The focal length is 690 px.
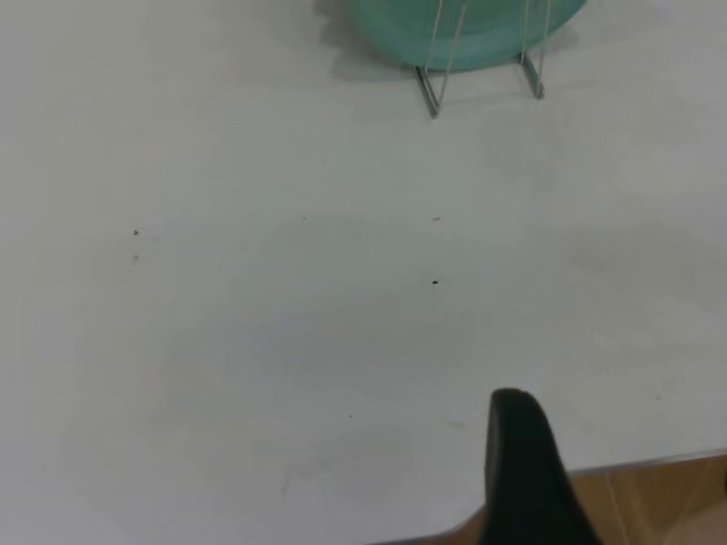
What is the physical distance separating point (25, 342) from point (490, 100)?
0.38 metres

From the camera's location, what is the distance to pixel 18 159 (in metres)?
0.53

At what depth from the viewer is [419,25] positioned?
520mm

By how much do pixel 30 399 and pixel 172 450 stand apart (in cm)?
10.0

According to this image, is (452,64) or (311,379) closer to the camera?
(311,379)

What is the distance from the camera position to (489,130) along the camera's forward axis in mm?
535

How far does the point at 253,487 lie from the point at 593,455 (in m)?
0.20

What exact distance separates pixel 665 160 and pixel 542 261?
0.423 ft

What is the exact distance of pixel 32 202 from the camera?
51.3 cm

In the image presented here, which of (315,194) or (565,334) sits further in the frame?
(315,194)

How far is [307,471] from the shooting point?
423mm

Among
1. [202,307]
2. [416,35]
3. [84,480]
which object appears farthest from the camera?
[416,35]

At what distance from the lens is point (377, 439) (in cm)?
43.0

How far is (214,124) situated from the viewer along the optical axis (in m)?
0.54

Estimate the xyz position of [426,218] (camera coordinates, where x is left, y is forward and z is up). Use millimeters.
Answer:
(-40, 500, 45)

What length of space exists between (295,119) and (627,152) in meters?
0.25

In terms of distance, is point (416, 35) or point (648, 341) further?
point (416, 35)

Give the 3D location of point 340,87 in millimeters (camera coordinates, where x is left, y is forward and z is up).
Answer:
(25, 556, 154)

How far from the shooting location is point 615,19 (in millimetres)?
582

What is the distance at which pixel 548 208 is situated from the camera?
502 mm

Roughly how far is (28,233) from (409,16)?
12.43 inches

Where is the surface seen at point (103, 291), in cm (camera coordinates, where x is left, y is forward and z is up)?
(18.3, 48.0, -0.7)

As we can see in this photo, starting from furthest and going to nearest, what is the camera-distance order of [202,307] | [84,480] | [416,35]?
[416,35]
[202,307]
[84,480]
